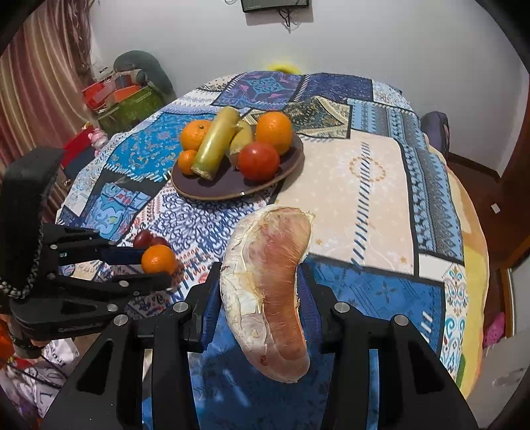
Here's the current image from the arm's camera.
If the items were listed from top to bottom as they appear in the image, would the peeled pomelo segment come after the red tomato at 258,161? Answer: Yes.
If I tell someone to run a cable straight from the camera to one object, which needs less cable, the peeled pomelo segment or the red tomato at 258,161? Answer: The peeled pomelo segment.
